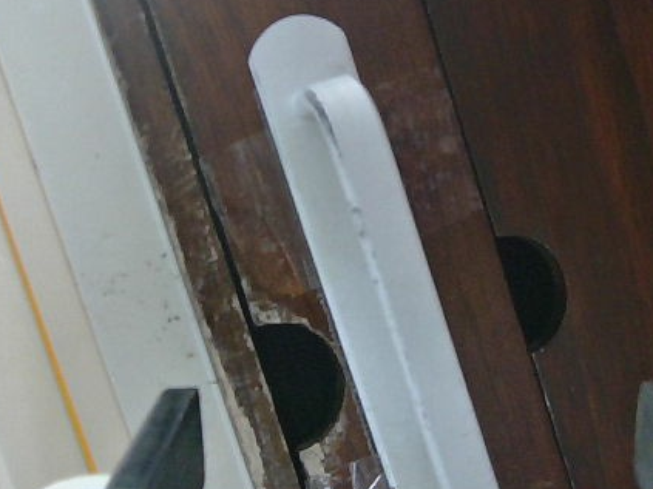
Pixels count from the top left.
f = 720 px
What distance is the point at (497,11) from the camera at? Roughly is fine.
22 centimetres
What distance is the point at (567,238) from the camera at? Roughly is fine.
23 centimetres
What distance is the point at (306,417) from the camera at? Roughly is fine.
21 centimetres
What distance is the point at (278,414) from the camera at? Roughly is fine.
21 centimetres
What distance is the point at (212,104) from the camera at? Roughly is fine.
20 centimetres
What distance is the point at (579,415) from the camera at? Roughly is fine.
23 centimetres
